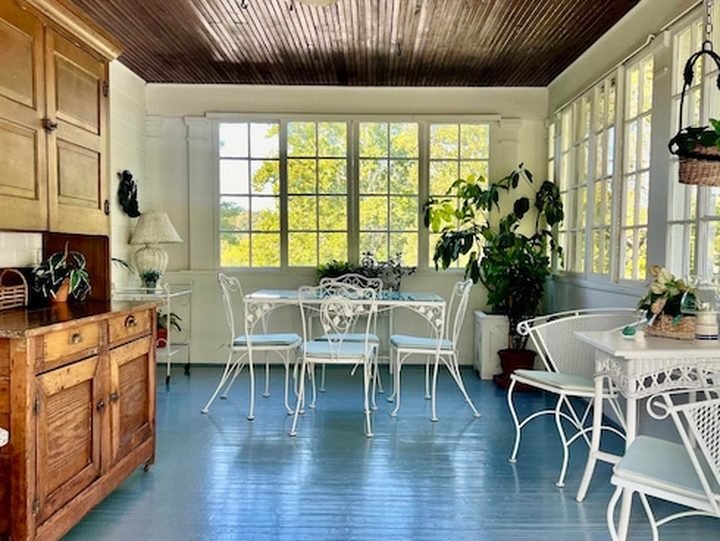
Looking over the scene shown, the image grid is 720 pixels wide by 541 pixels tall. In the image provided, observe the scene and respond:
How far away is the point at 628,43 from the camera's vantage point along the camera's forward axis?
4.31 meters

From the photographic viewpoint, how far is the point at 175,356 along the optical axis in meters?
6.47

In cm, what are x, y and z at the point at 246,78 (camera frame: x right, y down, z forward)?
(-112, -189, 617)

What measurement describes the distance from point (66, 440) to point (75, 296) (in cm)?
93

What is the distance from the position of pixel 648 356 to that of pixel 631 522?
2.74ft

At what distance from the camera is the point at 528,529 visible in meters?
2.65

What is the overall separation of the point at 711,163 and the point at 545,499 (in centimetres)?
173

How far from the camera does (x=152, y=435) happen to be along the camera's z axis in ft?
11.1

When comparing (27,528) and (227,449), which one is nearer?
(27,528)

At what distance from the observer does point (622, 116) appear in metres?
4.33

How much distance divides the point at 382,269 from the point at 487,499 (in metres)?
3.43

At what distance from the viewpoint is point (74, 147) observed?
3.01m

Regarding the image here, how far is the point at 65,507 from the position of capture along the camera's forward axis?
2416mm

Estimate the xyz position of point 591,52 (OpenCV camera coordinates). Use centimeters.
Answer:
(191, -180, 504)

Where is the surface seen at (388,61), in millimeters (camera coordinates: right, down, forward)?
(257, -1848, 5486)

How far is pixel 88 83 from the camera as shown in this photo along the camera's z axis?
3.15 metres

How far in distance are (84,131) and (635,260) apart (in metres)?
3.41

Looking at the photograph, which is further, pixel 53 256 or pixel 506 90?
pixel 506 90

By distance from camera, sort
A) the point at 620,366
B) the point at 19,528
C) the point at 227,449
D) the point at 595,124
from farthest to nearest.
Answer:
1. the point at 595,124
2. the point at 227,449
3. the point at 620,366
4. the point at 19,528

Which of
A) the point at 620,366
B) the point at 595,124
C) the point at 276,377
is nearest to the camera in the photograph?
the point at 620,366

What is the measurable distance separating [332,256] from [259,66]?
1.97m

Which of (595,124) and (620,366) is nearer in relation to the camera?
(620,366)

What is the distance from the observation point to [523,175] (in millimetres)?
6332
